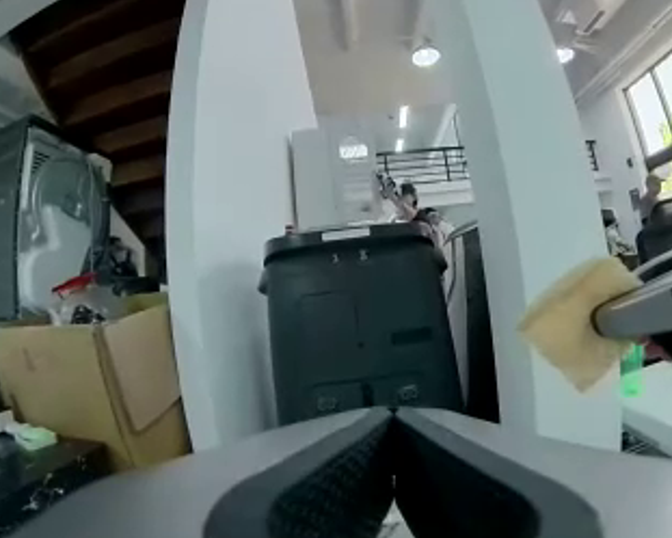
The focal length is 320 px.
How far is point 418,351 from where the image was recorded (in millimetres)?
901

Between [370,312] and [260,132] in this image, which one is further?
[260,132]

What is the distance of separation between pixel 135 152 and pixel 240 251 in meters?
1.61

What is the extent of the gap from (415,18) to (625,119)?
5.09 m

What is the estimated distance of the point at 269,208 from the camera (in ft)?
5.26

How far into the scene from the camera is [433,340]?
90.3cm

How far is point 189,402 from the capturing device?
34.74 inches

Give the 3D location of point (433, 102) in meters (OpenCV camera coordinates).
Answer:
(1.660, -2.994, 5.217)

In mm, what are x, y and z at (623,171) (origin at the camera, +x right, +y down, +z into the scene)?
(6050, -2083, 5120)

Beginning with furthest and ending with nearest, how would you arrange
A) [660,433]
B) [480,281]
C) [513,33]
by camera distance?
[480,281], [513,33], [660,433]

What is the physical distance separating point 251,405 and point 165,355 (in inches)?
14.16

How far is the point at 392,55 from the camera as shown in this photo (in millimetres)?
4887

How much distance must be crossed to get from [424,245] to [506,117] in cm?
45.5

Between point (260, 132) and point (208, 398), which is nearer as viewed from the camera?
point (208, 398)

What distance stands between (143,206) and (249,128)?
1564 mm

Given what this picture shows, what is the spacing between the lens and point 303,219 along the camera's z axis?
2111 mm

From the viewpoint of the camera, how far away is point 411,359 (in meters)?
0.90

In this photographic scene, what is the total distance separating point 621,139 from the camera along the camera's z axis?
5.07 metres

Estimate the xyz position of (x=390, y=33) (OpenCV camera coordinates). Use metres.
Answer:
(0.782, -3.995, 4.707)

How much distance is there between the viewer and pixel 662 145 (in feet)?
14.18

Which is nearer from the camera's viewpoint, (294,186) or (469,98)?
(469,98)

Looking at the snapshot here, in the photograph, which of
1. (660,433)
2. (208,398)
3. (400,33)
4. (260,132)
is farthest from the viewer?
(400,33)

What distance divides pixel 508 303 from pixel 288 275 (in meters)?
0.60
